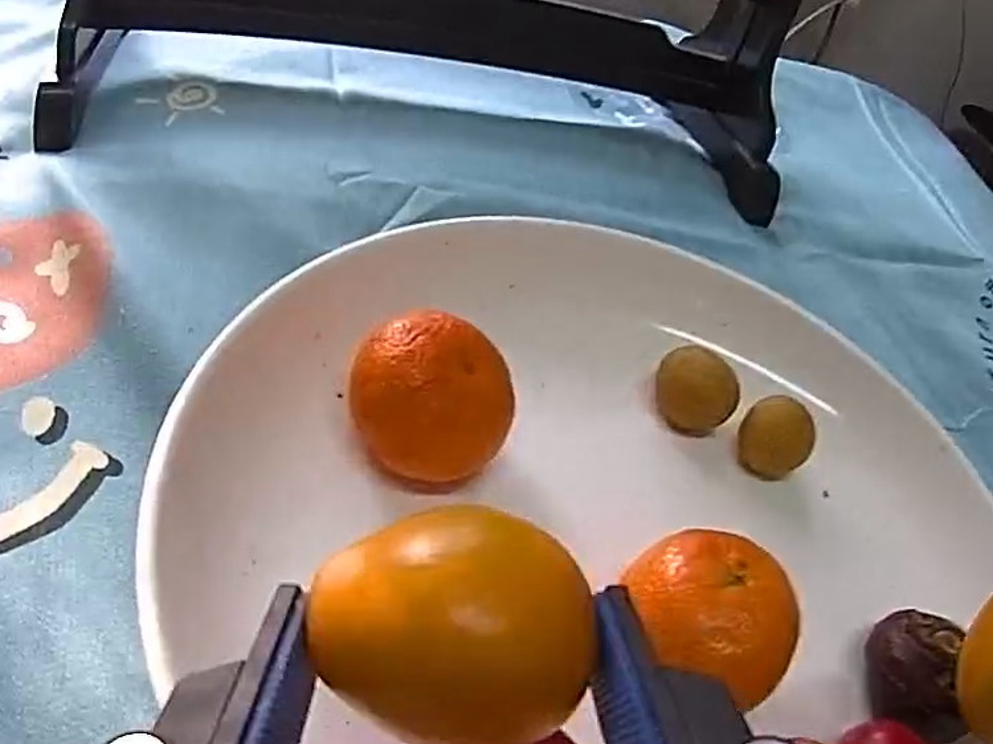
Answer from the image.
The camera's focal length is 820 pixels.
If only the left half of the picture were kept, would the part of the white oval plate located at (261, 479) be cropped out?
no
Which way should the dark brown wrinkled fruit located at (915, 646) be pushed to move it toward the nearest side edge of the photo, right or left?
right
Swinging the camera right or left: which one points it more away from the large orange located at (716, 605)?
left
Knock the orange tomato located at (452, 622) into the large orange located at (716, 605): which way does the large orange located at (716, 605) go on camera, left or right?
right
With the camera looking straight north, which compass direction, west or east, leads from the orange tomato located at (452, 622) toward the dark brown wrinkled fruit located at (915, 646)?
east
